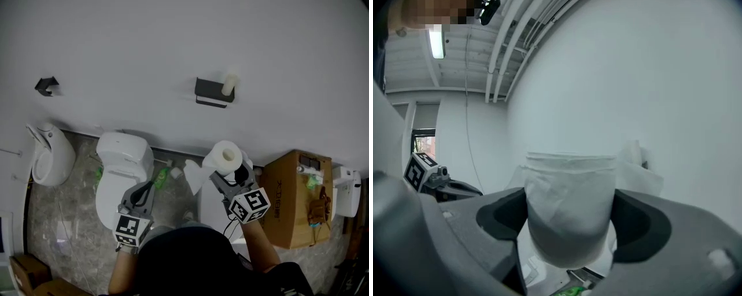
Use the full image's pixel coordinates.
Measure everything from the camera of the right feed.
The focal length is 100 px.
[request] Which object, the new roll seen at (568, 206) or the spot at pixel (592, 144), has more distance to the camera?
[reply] the spot at pixel (592, 144)
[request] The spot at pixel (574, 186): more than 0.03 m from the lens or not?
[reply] yes
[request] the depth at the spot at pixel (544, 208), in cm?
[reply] ~6.7 cm
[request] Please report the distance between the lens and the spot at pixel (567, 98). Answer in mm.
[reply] ~617 mm
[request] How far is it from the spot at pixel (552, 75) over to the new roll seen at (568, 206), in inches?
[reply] ~37.7 in
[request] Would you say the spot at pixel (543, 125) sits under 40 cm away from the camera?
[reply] no
